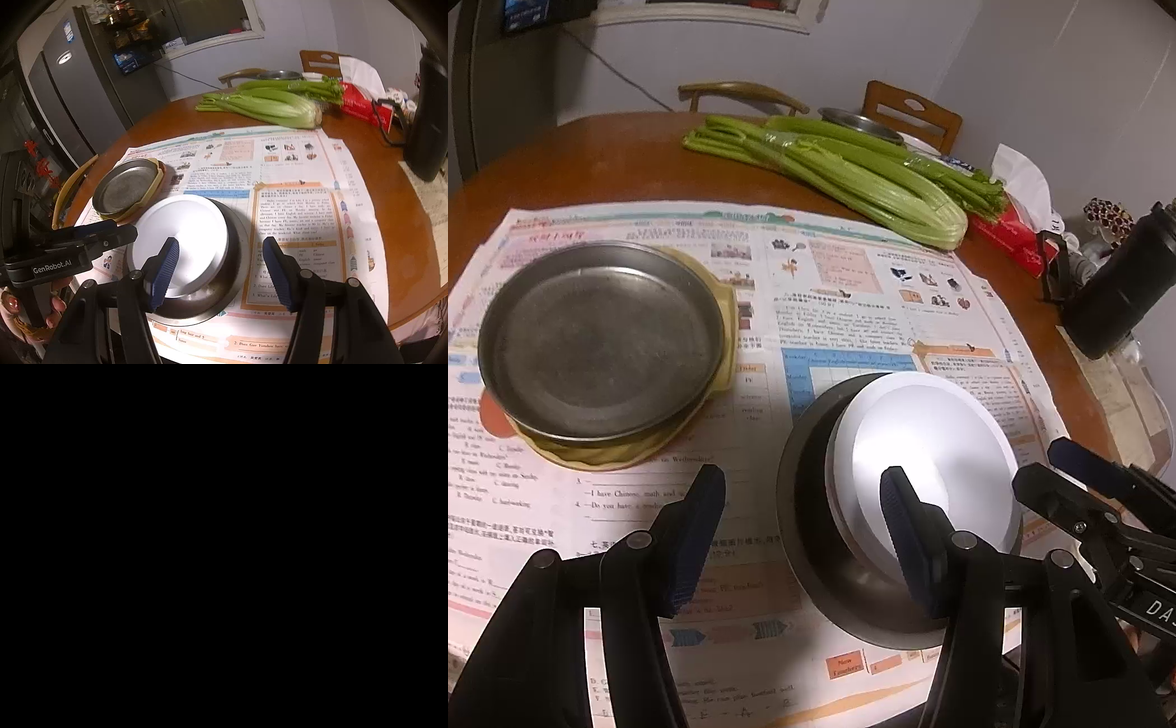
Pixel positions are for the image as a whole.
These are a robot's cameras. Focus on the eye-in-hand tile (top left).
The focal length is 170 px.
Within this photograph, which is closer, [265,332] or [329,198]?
[265,332]

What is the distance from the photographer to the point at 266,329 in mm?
126

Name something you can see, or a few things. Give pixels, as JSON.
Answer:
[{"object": "grey fridge", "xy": [84, 98]}]

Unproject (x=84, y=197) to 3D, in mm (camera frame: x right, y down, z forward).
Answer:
(-396, 5, 380)

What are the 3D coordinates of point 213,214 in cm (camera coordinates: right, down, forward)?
(-0.8, 1.8, 16.5)

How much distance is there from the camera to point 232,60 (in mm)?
1046

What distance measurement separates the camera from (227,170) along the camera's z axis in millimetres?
288

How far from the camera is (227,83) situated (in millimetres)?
1205

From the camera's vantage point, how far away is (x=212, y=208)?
6.59 inches

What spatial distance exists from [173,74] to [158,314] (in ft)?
5.255

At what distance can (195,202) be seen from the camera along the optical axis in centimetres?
17.9

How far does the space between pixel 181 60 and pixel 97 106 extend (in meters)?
0.783

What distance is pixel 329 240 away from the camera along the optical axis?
16.7 cm

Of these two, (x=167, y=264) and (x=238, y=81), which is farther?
(x=238, y=81)

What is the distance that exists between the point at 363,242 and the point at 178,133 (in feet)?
1.554

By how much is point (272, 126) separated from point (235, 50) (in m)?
1.161

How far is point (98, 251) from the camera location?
0.110 metres

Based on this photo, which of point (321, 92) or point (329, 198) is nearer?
point (329, 198)
